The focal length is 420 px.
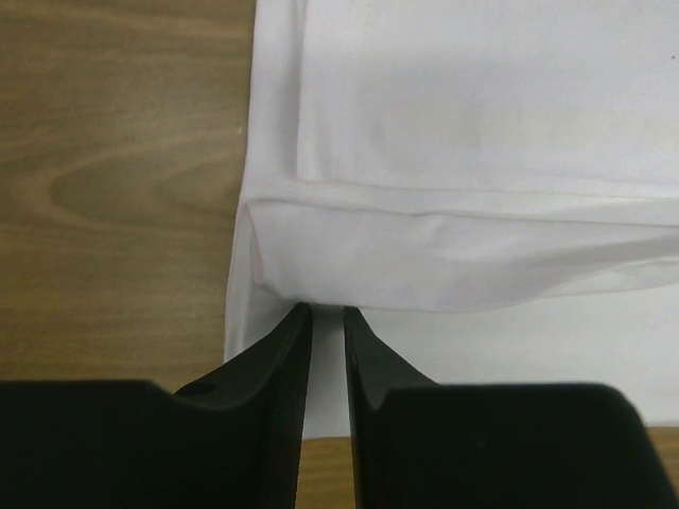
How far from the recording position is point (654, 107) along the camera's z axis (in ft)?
0.461

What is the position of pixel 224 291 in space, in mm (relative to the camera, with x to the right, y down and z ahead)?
(-43, 11, 150)

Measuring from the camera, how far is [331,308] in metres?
0.154

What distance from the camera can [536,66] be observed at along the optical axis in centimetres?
13.4

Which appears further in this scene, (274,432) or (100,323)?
(100,323)

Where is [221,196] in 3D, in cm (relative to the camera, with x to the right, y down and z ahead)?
(-4.1, -2.1, 14.1)

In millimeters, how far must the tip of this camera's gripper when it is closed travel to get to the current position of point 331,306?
5

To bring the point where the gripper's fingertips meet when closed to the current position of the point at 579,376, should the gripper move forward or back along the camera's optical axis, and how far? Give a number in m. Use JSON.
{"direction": "forward", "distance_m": 0.020}

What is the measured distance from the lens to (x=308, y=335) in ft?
0.437

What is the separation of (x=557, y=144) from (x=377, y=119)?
6.3cm

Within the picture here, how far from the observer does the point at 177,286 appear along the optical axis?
5.84 inches

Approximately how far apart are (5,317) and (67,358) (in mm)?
25

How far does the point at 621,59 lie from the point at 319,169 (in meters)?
0.106

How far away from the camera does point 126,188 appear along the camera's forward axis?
13.7 cm

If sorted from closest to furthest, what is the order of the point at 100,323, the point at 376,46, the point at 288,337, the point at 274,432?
the point at 274,432, the point at 288,337, the point at 376,46, the point at 100,323

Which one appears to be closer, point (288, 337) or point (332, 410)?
point (288, 337)

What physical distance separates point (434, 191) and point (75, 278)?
129mm

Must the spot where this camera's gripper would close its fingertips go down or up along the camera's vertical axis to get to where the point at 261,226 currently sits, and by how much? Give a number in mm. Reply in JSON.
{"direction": "up", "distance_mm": 30}

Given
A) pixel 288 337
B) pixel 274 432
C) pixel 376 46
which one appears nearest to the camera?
pixel 274 432

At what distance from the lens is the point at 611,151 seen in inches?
5.65

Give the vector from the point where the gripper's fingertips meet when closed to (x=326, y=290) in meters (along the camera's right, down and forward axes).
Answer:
(0.001, -0.008, 0.001)

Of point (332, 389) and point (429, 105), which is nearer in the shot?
point (429, 105)

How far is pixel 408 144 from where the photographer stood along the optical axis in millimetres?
138

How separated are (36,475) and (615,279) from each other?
0.586ft

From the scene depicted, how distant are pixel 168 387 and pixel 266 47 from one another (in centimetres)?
12.7

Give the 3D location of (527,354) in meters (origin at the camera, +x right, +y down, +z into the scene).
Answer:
(0.074, 0.038, 0.164)

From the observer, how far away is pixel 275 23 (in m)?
0.126
